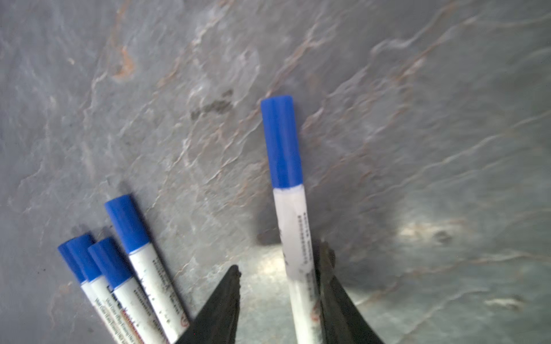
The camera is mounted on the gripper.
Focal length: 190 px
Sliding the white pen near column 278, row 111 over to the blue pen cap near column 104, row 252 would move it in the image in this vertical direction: down.
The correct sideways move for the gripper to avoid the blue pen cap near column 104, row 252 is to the right.
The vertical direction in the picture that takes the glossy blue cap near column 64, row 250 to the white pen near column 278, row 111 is up.
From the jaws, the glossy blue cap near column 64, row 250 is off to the left as seen in the photo.
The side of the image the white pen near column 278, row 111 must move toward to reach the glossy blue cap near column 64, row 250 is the left.
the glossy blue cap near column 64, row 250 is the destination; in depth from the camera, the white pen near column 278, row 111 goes farther
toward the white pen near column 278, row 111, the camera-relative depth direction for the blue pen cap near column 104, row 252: closer
